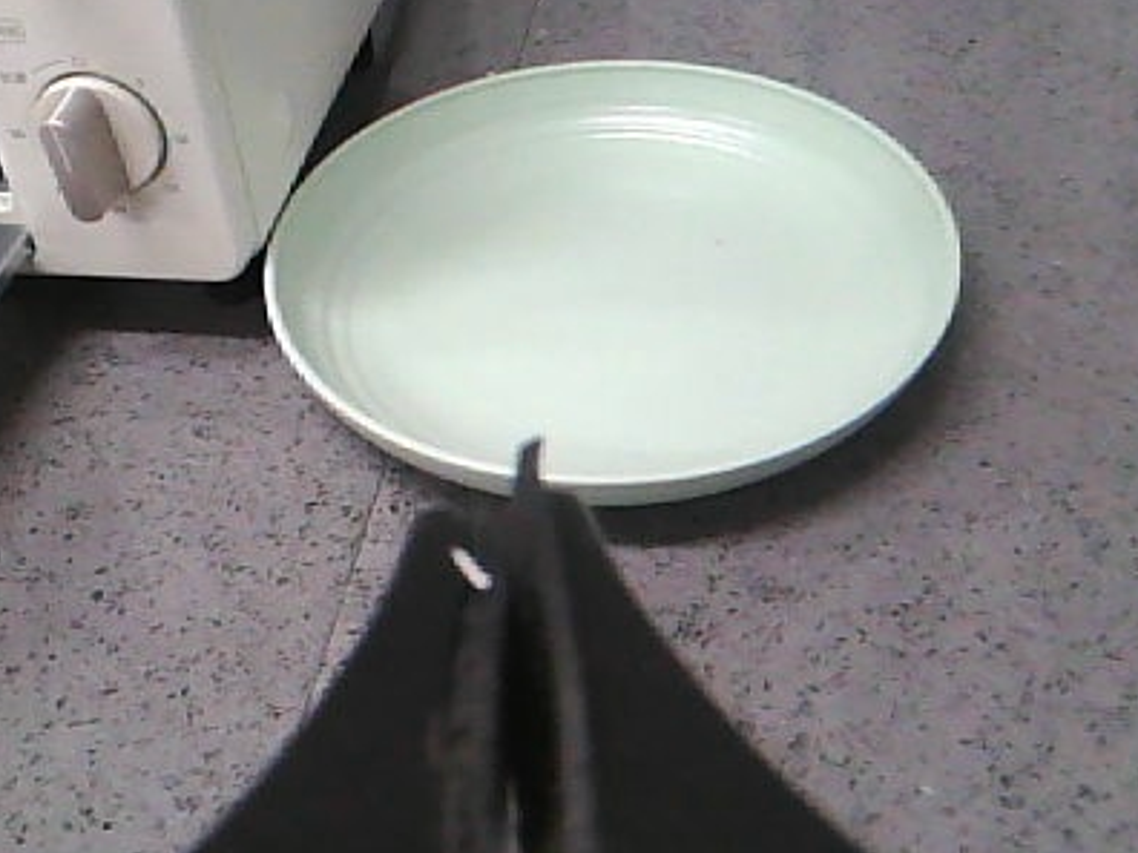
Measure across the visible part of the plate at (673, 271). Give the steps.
True span ≈ 18.8 cm
Edges: (265, 284), (958, 284)
Apparent span = 958 - 265 = 693 px
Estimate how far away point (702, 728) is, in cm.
7.9
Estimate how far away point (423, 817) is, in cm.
7.1
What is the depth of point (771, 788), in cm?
7.4
